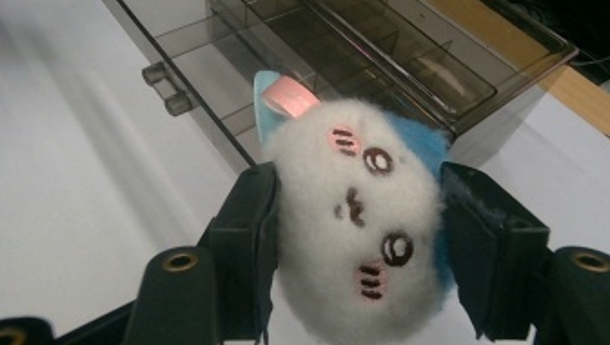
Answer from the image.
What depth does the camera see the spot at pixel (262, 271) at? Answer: Depth: 8 cm.
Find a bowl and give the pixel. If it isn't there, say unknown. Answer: unknown
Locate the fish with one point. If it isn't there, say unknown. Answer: unknown
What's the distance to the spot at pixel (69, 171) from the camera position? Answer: It's roughly 26 cm from the lens.
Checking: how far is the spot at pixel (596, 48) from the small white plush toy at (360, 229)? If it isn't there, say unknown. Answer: It's about 193 cm.
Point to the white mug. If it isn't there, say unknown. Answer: unknown
